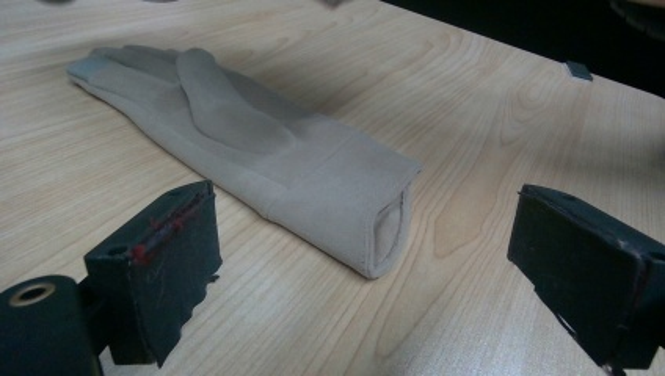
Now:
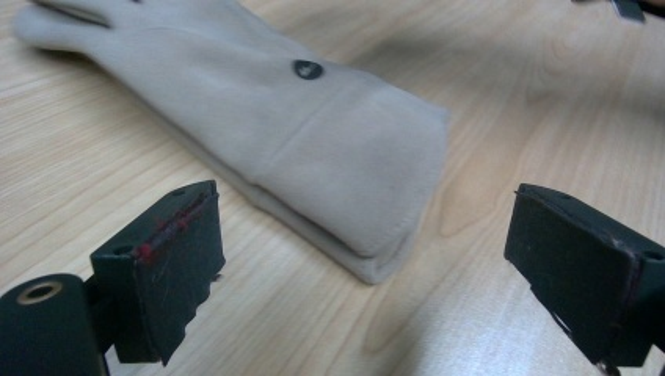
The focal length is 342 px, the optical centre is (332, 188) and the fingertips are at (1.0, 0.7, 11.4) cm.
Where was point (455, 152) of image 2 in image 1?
[443, 186]
